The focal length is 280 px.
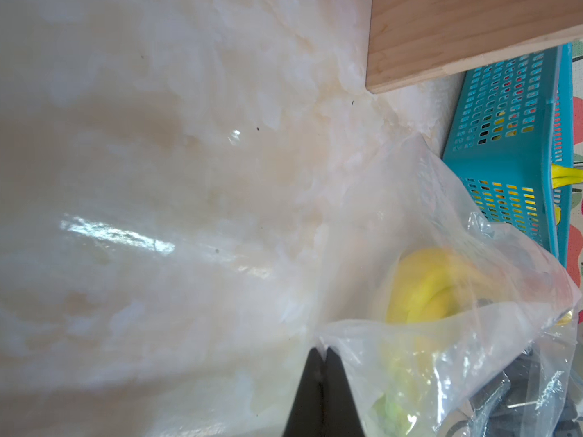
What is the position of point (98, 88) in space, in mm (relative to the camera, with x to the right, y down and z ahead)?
(-69, -45, 107)

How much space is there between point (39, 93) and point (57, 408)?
0.329 ft

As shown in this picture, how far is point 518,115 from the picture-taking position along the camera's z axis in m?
0.241

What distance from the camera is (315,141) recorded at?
177 millimetres

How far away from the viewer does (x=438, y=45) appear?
16.3cm

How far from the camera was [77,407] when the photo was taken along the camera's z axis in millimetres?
112

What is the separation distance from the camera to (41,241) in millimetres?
102

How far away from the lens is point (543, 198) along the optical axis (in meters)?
0.231

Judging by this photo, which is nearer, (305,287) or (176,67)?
(176,67)

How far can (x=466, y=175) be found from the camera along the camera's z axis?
0.939 feet

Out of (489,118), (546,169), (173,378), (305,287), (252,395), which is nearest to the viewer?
(173,378)

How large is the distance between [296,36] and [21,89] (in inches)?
5.01

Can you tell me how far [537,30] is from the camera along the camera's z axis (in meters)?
0.124

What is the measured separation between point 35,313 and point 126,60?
8.9 cm

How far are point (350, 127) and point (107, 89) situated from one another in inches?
5.69

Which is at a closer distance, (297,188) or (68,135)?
(68,135)

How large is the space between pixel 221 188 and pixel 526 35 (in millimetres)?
176

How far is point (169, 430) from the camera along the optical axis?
0.435 feet

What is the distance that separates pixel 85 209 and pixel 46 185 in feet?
0.041

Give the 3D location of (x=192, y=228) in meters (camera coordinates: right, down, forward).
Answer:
(-0.044, 0.004, 0.133)

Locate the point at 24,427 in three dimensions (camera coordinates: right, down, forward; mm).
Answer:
(-85, 63, 104)

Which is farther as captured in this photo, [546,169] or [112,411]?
[546,169]

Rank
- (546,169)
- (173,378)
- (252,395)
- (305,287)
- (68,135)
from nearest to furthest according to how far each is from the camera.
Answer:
(68,135) → (173,378) → (252,395) → (305,287) → (546,169)
